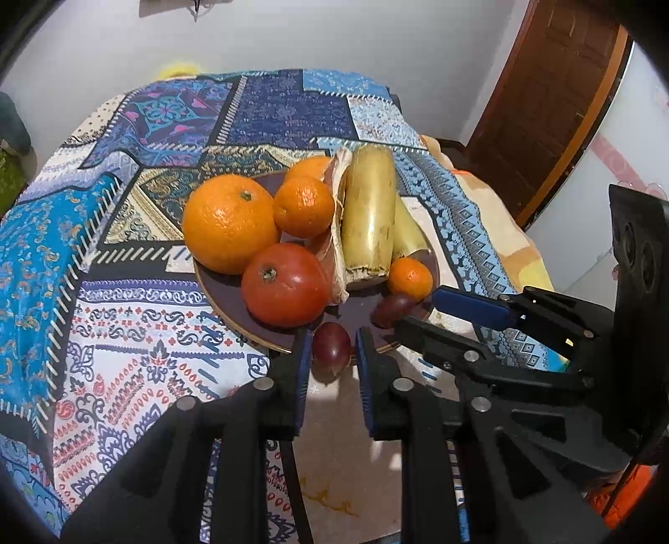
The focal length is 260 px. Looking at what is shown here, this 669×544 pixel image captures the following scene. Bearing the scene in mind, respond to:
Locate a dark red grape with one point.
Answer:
[330,346]

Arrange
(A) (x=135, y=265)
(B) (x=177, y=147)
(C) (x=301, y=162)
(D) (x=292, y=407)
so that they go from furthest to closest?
(B) (x=177, y=147)
(C) (x=301, y=162)
(A) (x=135, y=265)
(D) (x=292, y=407)

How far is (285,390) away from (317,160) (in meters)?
0.19

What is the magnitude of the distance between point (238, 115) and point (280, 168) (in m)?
0.16

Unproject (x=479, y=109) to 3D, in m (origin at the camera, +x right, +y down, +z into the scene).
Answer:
(1.170, -1.298, 1.551)

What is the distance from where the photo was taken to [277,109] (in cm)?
36.3

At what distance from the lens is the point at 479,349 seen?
0.10 metres

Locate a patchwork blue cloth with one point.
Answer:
(84, 234)

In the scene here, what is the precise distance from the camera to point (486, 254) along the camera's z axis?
25.7 cm

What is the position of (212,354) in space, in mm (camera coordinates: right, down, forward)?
(-77, 53, 142)

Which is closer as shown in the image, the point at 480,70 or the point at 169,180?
the point at 169,180

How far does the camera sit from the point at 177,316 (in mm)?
148

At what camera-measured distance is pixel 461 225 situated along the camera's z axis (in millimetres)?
271

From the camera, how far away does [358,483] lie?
0.11 meters

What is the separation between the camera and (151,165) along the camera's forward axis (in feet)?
0.75

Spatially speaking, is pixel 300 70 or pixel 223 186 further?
pixel 300 70

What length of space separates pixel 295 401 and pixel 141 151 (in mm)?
334

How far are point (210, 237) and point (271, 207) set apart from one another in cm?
4.3

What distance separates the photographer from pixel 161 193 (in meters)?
0.21
